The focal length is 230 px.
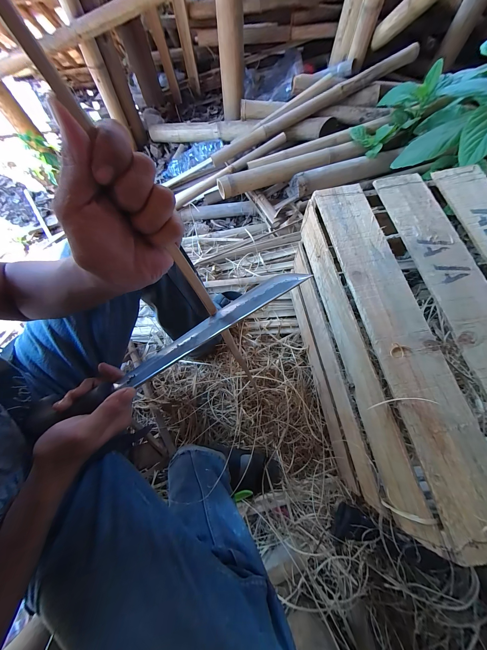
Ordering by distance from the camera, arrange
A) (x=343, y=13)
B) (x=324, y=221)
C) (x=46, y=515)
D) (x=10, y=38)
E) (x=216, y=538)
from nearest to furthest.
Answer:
(x=46, y=515) → (x=216, y=538) → (x=324, y=221) → (x=343, y=13) → (x=10, y=38)

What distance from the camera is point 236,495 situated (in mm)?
558

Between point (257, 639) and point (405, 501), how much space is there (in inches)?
9.34

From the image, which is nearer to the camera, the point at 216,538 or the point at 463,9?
the point at 216,538

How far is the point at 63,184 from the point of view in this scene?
14.7cm

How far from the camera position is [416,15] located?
2.223ft

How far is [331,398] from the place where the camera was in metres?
0.555

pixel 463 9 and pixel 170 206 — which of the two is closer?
pixel 170 206

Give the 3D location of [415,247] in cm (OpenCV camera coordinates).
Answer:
(30.6, -13.8, 40.0)

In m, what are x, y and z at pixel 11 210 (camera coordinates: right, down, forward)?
(-1.074, -0.530, 1.041)

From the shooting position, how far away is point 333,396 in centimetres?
52.5

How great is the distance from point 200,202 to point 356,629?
131.5 centimetres

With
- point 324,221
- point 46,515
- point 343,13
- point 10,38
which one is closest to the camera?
point 46,515

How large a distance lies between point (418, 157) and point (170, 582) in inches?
44.28

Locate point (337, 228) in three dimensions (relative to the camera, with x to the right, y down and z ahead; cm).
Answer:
(17.7, -18.2, 42.3)

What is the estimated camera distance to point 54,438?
0.219m

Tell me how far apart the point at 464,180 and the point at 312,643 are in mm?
898

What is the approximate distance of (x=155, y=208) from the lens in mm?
169

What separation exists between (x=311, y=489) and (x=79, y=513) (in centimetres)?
47.6

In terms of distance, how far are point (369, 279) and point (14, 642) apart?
34.63 inches

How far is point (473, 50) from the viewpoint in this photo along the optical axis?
1.036 metres

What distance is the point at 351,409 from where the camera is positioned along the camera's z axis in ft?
1.456
